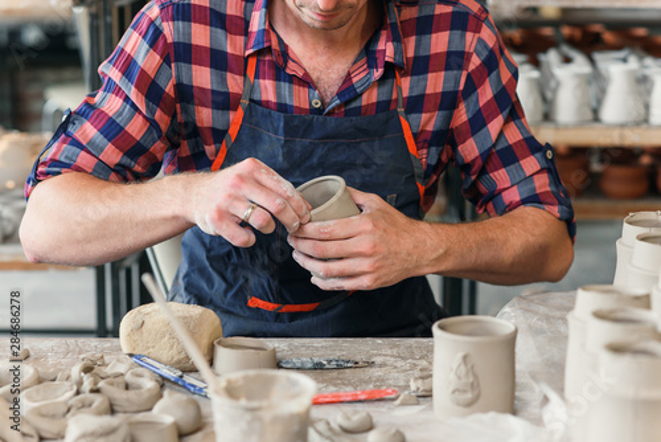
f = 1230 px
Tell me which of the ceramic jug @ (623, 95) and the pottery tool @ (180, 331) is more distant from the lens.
The ceramic jug.
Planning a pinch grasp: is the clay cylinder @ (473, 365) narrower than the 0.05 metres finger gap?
No.
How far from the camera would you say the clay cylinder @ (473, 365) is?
1.29 metres.
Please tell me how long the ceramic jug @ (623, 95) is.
0.14 metres.
